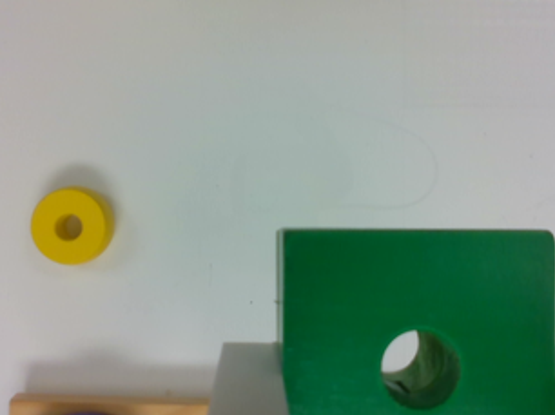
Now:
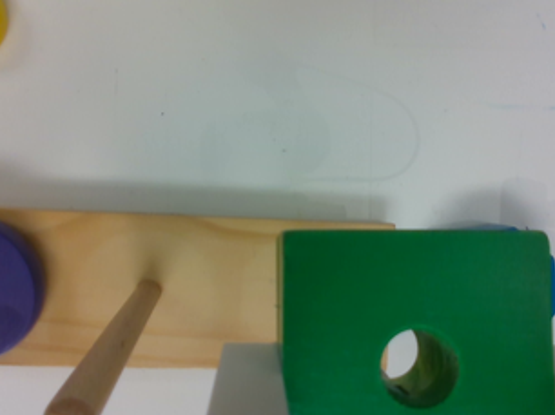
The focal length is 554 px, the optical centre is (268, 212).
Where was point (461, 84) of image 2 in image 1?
hidden
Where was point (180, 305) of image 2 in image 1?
out of view
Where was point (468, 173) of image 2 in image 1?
hidden
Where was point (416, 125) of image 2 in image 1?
hidden
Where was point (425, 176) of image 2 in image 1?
hidden
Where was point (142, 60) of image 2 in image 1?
[233, 255]
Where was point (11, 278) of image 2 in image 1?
out of view
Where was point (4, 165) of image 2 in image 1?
[109, 353]
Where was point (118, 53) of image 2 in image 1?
[212, 249]
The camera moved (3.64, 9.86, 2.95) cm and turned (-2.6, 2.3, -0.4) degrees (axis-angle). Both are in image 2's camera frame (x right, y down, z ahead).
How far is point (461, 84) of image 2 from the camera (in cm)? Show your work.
In image 1: hidden, so can't triangulate
Depth ≈ 33.4 cm
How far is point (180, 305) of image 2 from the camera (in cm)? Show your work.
In image 1: out of view, so can't triangulate
Depth ≈ 31.1 cm
